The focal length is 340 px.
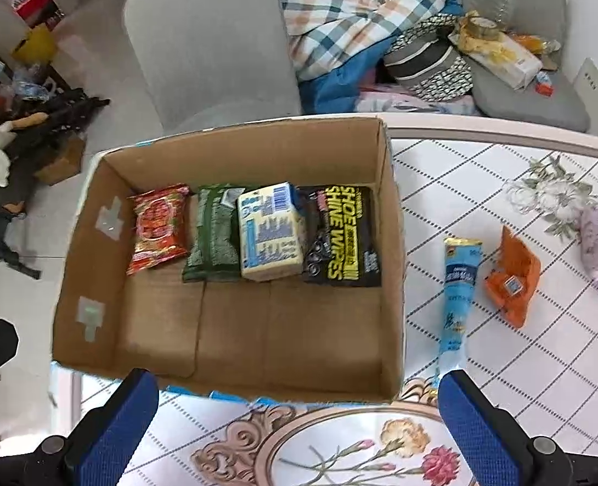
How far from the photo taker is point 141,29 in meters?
0.628

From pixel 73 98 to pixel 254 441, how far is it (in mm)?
1953

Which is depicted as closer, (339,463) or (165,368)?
(339,463)

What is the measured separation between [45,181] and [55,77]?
68.2 centimetres

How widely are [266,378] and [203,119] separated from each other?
0.748m

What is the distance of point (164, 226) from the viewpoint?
0.383 metres

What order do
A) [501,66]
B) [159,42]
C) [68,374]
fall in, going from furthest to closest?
1. [501,66]
2. [159,42]
3. [68,374]

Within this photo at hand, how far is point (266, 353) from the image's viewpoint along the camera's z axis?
33.6 cm

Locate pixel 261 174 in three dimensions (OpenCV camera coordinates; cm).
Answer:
(-4.3, -8.0, 38.7)

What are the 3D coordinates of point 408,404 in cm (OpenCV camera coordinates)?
(11.2, 16.2, 30.3)

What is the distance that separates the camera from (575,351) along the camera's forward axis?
28.5 centimetres

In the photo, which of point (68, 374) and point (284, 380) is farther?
point (68, 374)

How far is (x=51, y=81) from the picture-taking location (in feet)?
4.819

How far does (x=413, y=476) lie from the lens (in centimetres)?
27.3

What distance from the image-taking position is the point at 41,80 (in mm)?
1372

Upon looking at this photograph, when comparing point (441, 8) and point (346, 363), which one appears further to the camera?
point (441, 8)

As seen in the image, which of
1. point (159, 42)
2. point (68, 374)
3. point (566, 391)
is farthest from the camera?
point (159, 42)

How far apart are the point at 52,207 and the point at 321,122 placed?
1.758 meters

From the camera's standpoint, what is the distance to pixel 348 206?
35.6 centimetres

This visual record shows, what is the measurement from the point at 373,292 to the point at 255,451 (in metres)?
0.211

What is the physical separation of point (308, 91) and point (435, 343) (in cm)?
76.4

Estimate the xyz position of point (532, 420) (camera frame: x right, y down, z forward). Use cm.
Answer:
(26.0, 18.8, 26.9)

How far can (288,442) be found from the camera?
307mm
